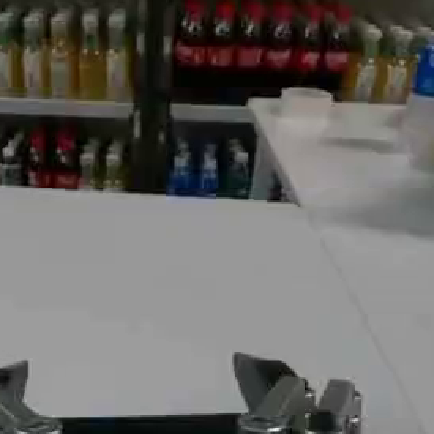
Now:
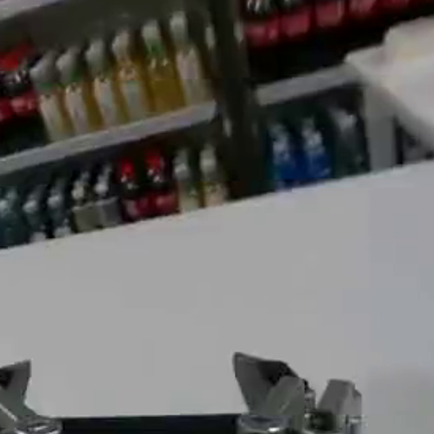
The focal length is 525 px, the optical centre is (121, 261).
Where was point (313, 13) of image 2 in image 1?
[235, 52]
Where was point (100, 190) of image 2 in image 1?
[7, 154]
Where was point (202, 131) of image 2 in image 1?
[114, 127]
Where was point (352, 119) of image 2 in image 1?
[246, 156]
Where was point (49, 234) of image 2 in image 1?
out of view
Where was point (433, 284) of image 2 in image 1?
[231, 293]
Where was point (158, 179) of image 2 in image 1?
[64, 159]
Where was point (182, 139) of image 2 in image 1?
[95, 129]
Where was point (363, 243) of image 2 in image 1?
[196, 252]
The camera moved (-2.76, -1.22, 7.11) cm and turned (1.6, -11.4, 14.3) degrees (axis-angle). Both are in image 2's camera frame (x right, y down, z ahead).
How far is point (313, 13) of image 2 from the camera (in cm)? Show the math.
Same point in image 1: (235, 52)
Lens distortion: small
With the camera's turn undone = (235, 52) rotated by (-1.6, 11.4, -14.3) degrees = (290, 22)
Shift in x = 290 - 313 = -23 px
Pixels from centre = 290 - 121 = 169 px
Depth = (focal length · move right - pixels from centre · move ahead) / shift = (525 · (-2.76) - 169 · 7.11) / (-23) = (-1449 - 1201.59) / (-23) = -2650.59 / (-23) = 115.2 cm
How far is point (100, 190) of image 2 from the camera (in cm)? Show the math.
Same point in image 1: (7, 154)
Lens distortion: small
With the camera's turn undone = (7, 154) rotated by (-1.6, 11.4, -14.3) degrees = (92, 189)
Shift in x = 92 - 100 = -8 px, too small to triangulate
Depth by eye ≈ 140.5 cm
